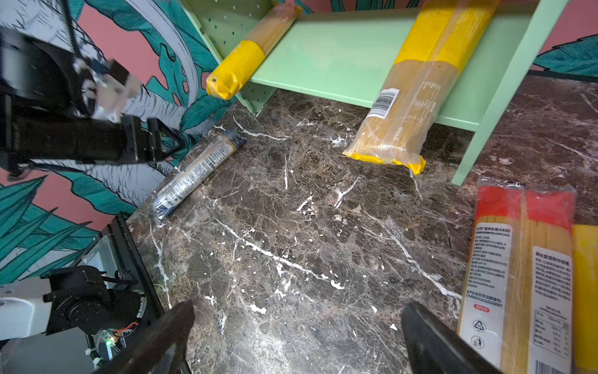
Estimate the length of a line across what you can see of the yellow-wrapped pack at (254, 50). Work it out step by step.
Real span ≈ 5.4 cm
Edge pixels: (243, 40), (263, 59)
Span in the image = √((263 − 243)² + (59 − 40)²) = 28 px
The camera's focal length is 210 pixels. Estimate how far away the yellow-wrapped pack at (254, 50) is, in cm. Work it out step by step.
Depth = focal length × real span ÷ span in the image = 210 × 5.4 ÷ 28 = 40.5 cm
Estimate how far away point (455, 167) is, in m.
0.331
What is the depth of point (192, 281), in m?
0.414
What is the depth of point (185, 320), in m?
0.090
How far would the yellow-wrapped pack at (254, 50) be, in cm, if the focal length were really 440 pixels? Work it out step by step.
Depth = focal length × real span ÷ span in the image = 440 × 5.4 ÷ 28 = 84.9 cm
